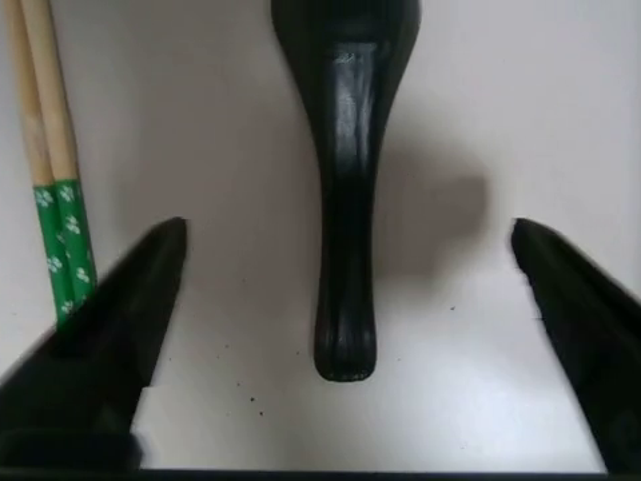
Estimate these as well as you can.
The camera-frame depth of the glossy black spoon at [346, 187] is 5.3 inches.
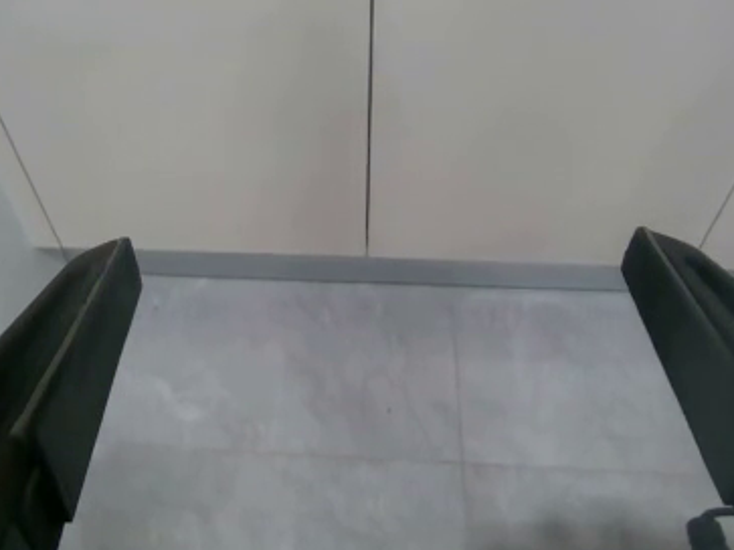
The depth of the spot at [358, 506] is 30.8 inches.
